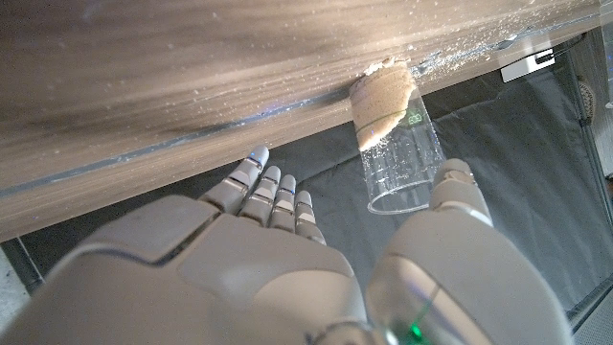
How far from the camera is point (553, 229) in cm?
75.7

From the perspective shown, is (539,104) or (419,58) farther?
(539,104)

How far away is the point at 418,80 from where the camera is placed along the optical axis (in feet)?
1.09

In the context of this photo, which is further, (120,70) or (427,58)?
(427,58)

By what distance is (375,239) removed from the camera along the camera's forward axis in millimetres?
544

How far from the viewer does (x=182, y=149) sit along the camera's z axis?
0.22 meters

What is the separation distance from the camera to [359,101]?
21.2cm

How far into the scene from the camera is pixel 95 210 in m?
0.38

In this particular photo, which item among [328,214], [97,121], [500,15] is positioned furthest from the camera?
[328,214]

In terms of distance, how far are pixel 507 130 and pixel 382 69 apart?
79.3cm

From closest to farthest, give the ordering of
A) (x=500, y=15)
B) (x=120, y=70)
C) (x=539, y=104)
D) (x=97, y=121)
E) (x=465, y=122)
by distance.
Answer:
(x=120, y=70) → (x=97, y=121) → (x=500, y=15) → (x=465, y=122) → (x=539, y=104)

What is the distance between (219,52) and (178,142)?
0.13 metres

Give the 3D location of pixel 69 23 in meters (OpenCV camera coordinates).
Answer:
(-0.064, -0.039, 0.057)

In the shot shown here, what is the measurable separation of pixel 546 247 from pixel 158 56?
3.722 ft

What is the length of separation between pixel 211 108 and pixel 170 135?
48 millimetres

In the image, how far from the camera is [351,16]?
0.10 meters

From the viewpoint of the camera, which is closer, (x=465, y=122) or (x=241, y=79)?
(x=241, y=79)

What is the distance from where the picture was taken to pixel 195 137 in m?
0.19

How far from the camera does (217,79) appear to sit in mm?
111

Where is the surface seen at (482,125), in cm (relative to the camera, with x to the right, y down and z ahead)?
(55.3, -16.4, 68.5)

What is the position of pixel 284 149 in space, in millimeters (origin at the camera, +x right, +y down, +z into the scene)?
(-60, -66, 502)

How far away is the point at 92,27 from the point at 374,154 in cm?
19.6

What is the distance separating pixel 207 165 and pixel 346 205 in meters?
0.33
